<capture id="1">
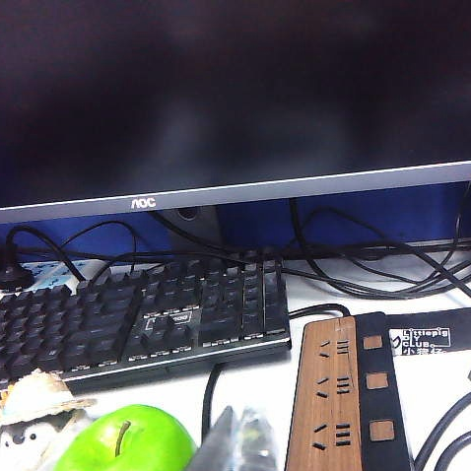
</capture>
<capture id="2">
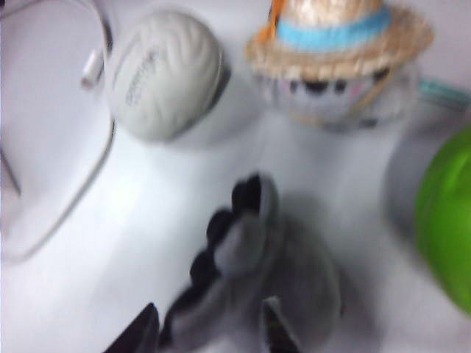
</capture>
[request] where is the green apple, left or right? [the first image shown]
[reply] Left
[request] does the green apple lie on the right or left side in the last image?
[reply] Right
